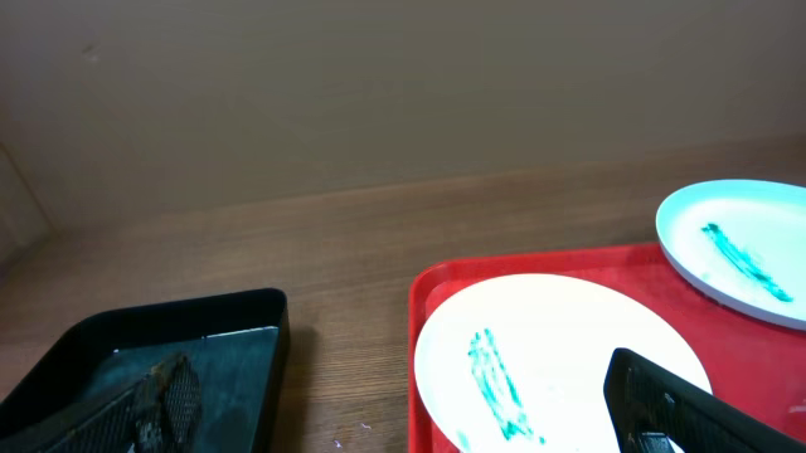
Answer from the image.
(1) Is the white plate at (554,352) right of the gripper or left of it?
Solution: Right
(2) Suppose you drive the end effector forward by 400 mm. Would you still come up short of the white plate at (554,352)?
Solution: Nope
